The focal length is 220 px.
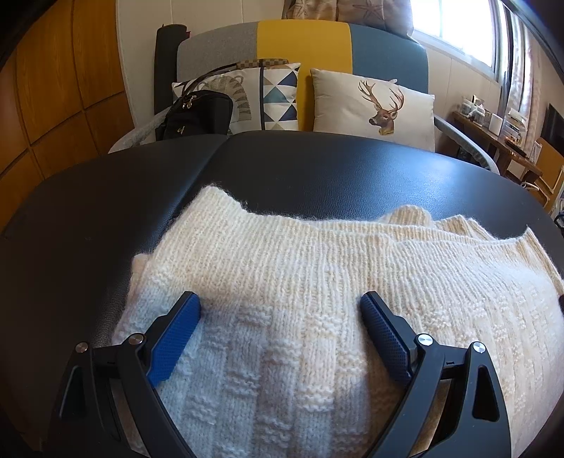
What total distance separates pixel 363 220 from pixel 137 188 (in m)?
0.304

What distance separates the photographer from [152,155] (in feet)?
1.109

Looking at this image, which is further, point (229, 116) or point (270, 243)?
point (229, 116)

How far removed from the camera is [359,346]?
9.7 centimetres

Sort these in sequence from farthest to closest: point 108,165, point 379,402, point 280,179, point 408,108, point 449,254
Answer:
1. point 408,108
2. point 108,165
3. point 280,179
4. point 449,254
5. point 379,402

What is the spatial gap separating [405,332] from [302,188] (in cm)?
19.2

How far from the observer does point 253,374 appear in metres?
0.091

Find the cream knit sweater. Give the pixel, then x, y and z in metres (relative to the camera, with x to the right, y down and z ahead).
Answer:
(300, 282), at (0.013, 0.028, 0.129)

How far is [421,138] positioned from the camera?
63.6cm

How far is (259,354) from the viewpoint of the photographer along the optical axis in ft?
0.321

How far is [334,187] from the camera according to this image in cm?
24.0

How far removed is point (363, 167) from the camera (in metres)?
0.272

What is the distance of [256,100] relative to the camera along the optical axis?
635 millimetres

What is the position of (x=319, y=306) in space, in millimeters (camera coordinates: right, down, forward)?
(24, 40, 117)

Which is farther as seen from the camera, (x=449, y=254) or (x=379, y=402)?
(x=449, y=254)

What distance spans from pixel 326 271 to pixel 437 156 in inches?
15.02

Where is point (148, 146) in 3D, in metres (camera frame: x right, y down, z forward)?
(-0.279, -0.194, 0.378)

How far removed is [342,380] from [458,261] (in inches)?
5.30
